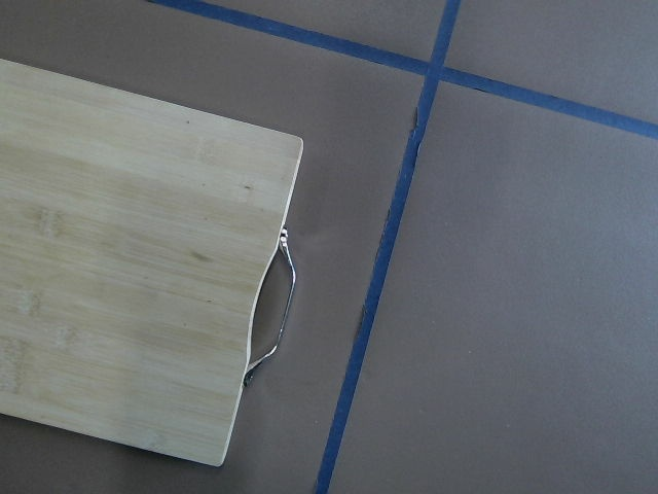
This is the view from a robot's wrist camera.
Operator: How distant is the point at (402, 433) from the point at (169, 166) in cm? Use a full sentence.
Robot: Between the point at (169, 166) and the point at (402, 433), the distance is 25.9 centimeters.
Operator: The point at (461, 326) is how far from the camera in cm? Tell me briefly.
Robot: The point at (461, 326) is at a depth of 35.5 centimeters.
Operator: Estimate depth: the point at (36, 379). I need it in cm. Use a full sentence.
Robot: Seen from the camera, the point at (36, 379) lies at a depth of 33.9 centimeters.
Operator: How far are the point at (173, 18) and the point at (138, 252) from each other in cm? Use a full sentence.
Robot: The straight-line distance between the point at (173, 18) and the point at (138, 252) is 17.3 centimeters.
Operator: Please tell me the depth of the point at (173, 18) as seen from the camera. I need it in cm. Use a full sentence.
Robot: Seen from the camera, the point at (173, 18) lies at a depth of 34.8 centimeters.
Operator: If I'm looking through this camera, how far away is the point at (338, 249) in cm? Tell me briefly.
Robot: The point at (338, 249) is at a depth of 35.2 centimeters.
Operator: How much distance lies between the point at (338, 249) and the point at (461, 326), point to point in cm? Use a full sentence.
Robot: The direct distance between the point at (338, 249) and the point at (461, 326) works out to 10.8 centimeters.
